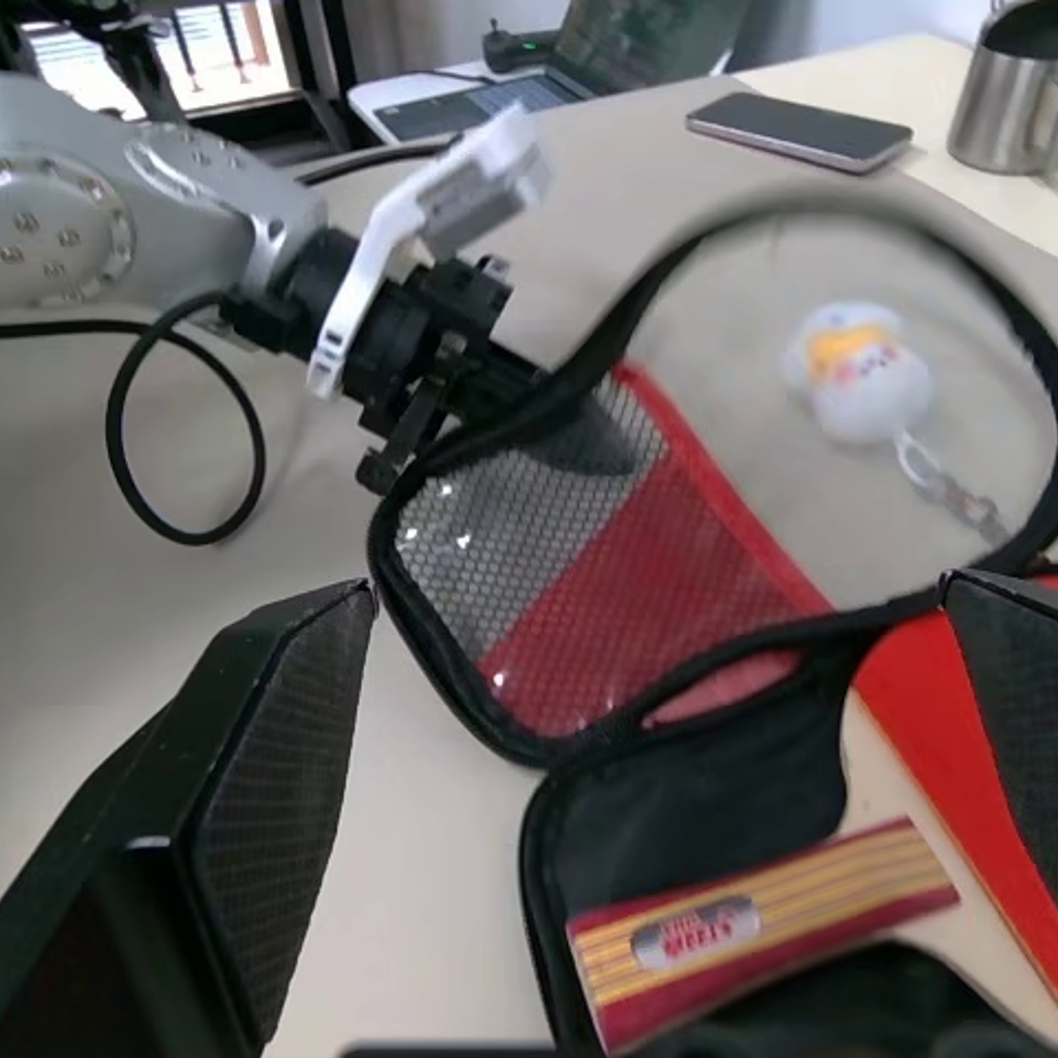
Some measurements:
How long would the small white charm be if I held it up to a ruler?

0.063 m.

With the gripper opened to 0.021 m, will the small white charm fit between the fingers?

No.

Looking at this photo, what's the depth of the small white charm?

0.347 m.

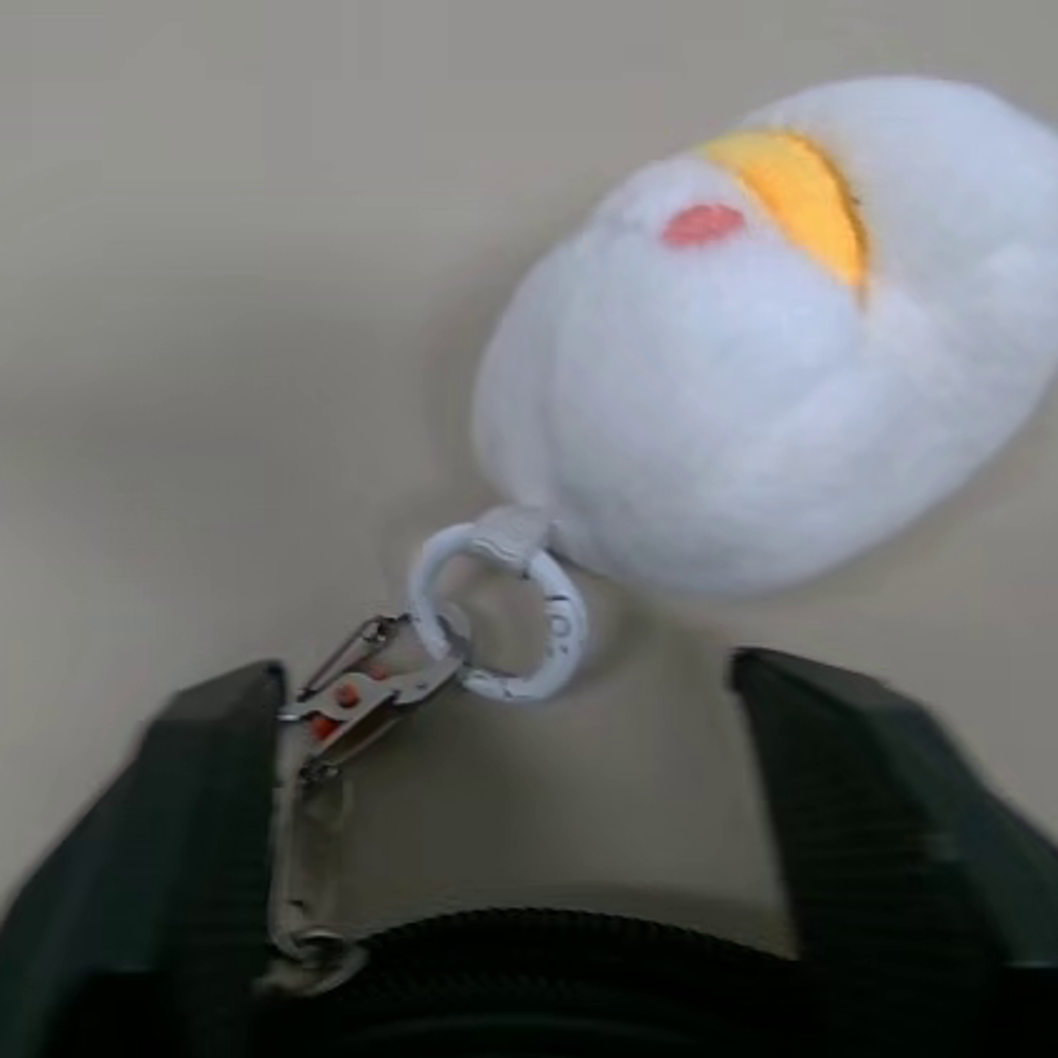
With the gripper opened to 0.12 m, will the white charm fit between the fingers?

Yes.

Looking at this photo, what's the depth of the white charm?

0.087 m.

